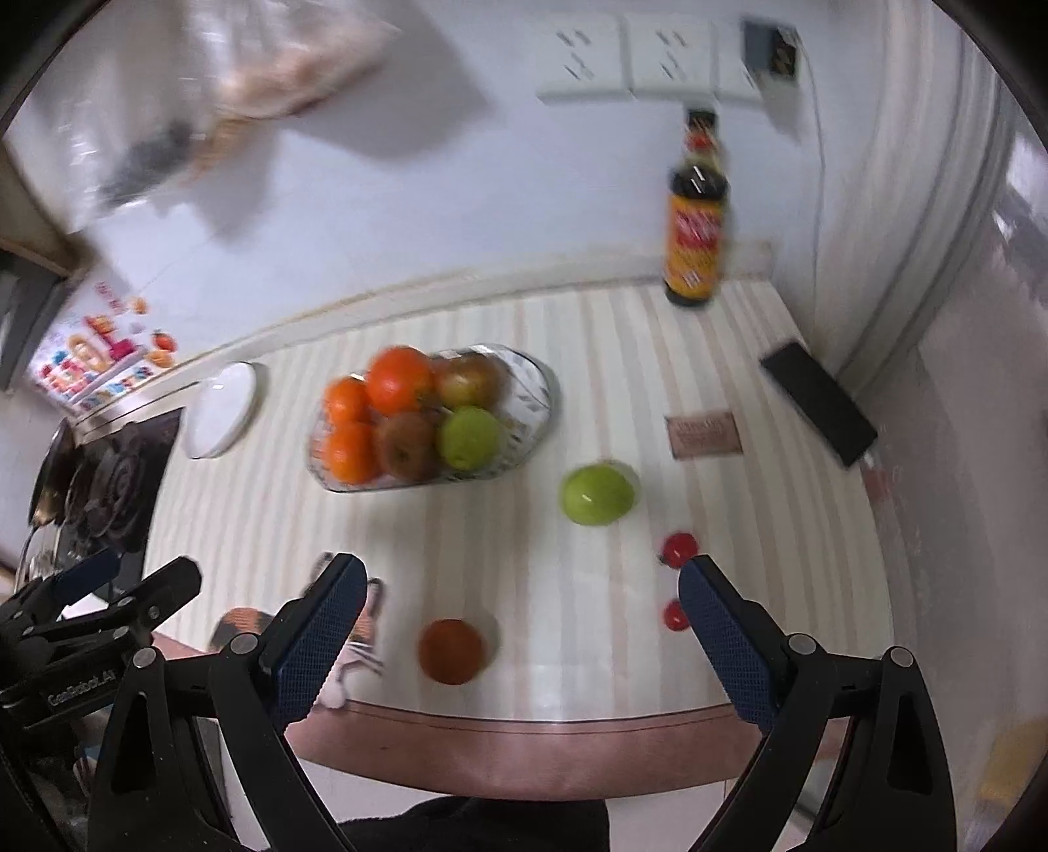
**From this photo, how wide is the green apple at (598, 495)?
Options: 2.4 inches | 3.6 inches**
2.4 inches

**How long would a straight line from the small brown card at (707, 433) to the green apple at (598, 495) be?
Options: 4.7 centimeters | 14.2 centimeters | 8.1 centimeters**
14.2 centimeters

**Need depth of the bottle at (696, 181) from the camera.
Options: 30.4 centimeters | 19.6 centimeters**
30.4 centimeters

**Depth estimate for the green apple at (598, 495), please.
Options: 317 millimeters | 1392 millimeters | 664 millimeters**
317 millimeters

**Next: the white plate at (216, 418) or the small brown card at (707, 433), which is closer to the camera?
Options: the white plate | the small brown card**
the small brown card

